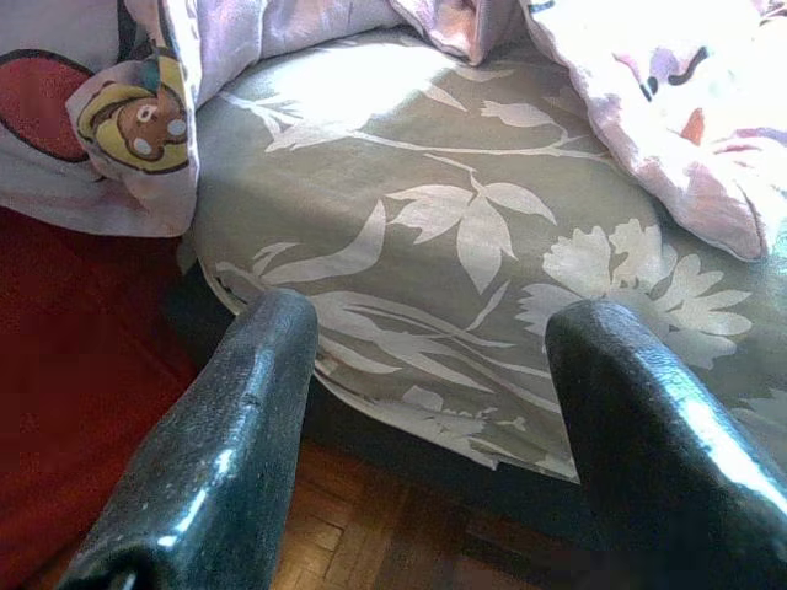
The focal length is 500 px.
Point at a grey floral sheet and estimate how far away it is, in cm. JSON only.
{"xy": [440, 199], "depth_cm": 27.4}
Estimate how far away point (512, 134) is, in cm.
27.6
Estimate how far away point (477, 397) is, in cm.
35.2
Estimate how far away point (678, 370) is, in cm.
6.9
